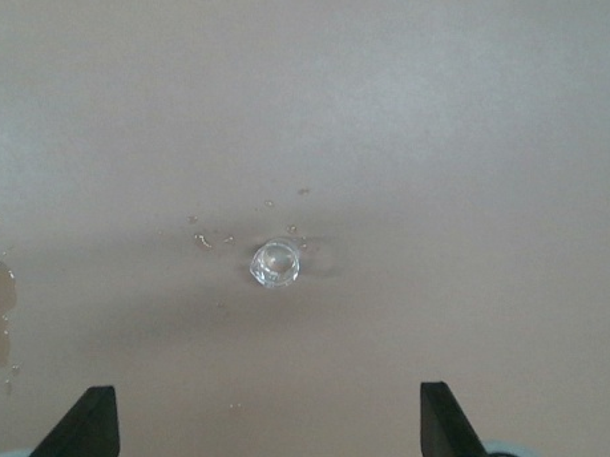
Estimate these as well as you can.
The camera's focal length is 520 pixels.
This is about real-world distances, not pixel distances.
Q1. Based on this photo, what's the distance between pixel (x=396, y=118) and pixel (x=600, y=226)? Tell me briefly.
A1. Around 11 inches, point to point.

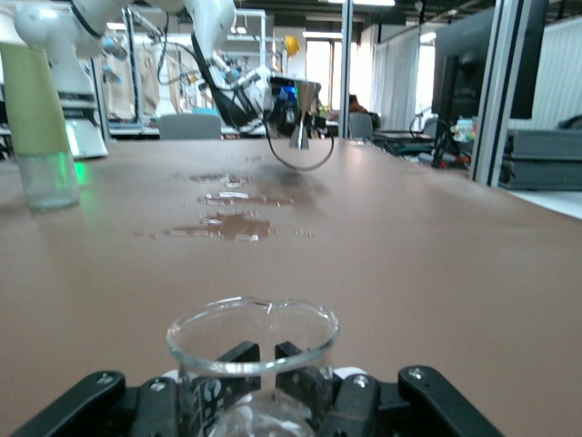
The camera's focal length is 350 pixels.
Q2. Based on this photo, what's the distance between pixel (x=115, y=211) and pixel (x=436, y=359)? Tell me briefly.
A2. Around 19 inches, point to point.

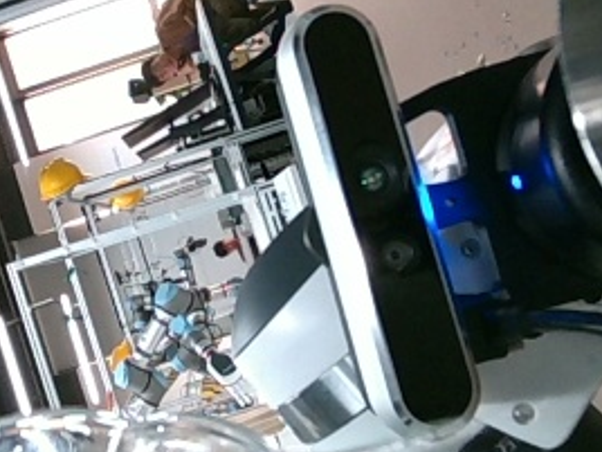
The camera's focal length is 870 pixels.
Q3. Based on this photo, what's the distance between pixel (x=436, y=14) and pixel (x=16, y=14)? Tell me briefly.
A3. Around 33 inches, point to point.

